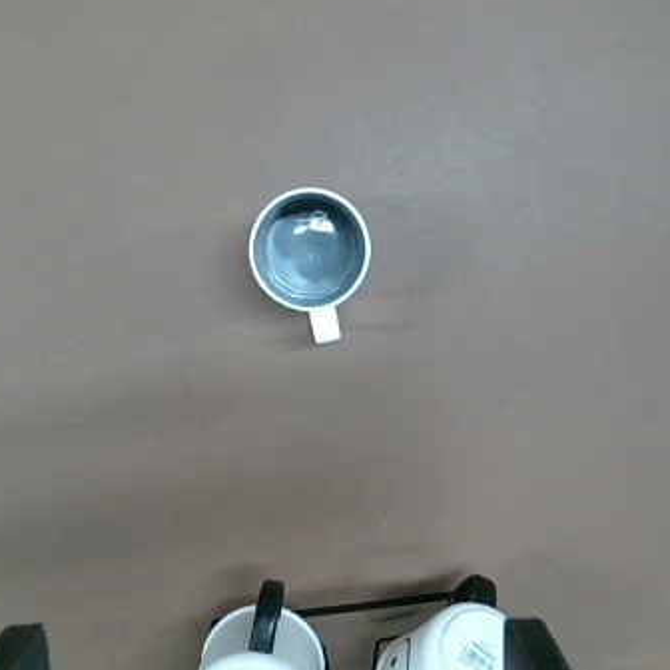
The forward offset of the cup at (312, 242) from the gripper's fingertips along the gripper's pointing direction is 428 mm.
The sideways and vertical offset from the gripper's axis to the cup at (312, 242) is 3 mm to the right and 94 mm up.
